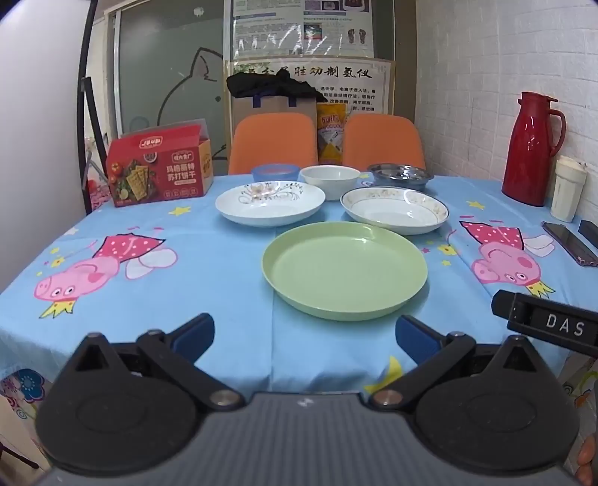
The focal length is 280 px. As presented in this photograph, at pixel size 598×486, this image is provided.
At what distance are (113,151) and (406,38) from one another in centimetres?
154.3

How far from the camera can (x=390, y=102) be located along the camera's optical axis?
138.0 centimetres

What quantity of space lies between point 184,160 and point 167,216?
0.418 feet

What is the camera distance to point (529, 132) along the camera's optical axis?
1.574ft

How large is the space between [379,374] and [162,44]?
187.8cm

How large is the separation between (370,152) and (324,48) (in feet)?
2.385

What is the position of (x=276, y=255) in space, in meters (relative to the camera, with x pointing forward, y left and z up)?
(0.323, 0.038, -0.007)

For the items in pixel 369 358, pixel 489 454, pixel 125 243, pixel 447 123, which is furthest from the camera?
pixel 447 123

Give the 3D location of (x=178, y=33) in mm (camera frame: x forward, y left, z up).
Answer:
(1132, 763, 1267)

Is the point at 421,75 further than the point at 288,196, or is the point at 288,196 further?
the point at 421,75

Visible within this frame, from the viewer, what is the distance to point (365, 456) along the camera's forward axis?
0.042 metres

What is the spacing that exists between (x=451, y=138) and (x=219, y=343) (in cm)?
123.2

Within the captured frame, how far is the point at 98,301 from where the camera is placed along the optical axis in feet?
0.807

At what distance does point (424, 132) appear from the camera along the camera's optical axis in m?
1.310

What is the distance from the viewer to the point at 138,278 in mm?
288

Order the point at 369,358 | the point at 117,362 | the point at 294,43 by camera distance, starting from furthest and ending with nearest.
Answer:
the point at 294,43 → the point at 369,358 → the point at 117,362

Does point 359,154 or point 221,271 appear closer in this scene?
point 221,271

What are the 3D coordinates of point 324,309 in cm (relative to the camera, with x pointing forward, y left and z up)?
(22.8, -1.3, -5.0)

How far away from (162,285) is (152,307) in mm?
39

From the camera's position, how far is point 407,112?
1404mm

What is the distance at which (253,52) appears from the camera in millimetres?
1221

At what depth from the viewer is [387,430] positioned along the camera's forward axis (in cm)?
4.8

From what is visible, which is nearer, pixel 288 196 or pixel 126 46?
pixel 288 196
